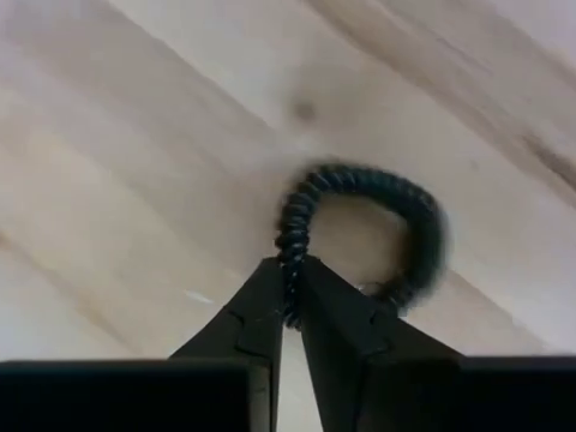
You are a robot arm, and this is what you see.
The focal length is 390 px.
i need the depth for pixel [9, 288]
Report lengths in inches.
5.4 in
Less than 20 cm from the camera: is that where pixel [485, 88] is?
yes
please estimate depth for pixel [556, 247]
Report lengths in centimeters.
11.3 cm
